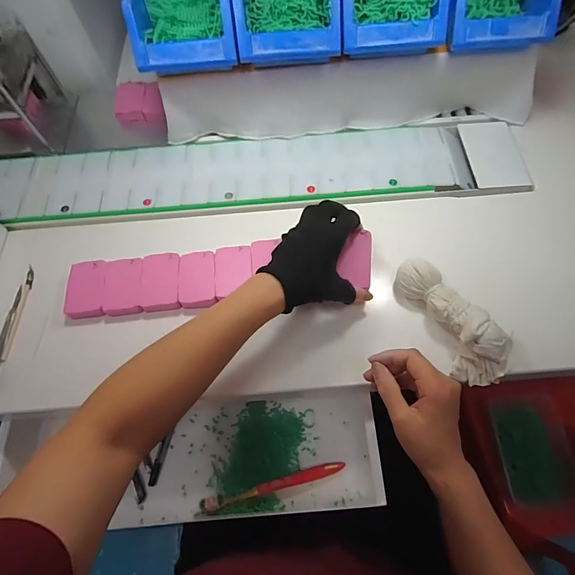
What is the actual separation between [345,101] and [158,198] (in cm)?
30.1

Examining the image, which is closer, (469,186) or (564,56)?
(469,186)

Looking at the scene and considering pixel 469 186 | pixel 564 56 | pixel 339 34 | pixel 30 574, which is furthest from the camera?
pixel 564 56

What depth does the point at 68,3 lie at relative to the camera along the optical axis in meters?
0.603

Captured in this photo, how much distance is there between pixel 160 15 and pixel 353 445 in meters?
0.586

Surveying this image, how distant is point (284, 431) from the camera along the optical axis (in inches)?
19.62

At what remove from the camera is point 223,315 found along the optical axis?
1.180ft

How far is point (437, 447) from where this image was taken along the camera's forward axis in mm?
316

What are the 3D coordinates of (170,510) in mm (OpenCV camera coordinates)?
(-150, 288, 475)

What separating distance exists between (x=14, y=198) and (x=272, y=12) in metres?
0.428

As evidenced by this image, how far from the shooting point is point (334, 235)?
412 mm

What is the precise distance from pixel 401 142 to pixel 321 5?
19.8 centimetres

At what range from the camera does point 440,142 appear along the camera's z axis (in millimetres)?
565

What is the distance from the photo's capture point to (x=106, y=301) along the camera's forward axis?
1.541 feet

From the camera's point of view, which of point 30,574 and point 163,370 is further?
point 163,370

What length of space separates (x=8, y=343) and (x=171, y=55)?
403 millimetres

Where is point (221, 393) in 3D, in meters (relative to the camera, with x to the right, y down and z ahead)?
(-0.074, 0.122, 0.426)

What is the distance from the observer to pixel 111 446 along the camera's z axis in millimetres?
294

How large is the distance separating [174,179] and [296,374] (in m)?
0.325

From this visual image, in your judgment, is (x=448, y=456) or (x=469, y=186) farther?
(x=469, y=186)

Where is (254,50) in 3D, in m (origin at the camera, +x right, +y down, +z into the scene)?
(-0.039, -0.284, 0.477)

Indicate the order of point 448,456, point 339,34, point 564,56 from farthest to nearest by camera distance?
point 564,56
point 339,34
point 448,456

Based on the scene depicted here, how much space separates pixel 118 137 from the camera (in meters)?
0.709
